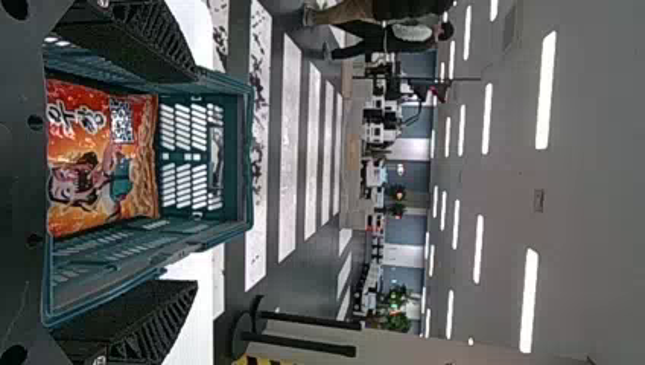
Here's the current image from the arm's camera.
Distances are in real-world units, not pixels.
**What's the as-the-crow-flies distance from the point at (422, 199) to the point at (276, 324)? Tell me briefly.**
40.5ft

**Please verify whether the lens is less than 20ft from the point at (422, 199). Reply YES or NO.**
NO

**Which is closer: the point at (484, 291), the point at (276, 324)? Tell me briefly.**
Going with the point at (276, 324).

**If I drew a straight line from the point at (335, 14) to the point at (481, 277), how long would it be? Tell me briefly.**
Around 16.4ft.

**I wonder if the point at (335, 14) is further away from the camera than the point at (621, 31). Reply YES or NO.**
YES

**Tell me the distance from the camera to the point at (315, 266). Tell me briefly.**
Looks like 16.0ft.

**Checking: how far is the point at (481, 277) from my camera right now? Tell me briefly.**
19.3ft from the camera.

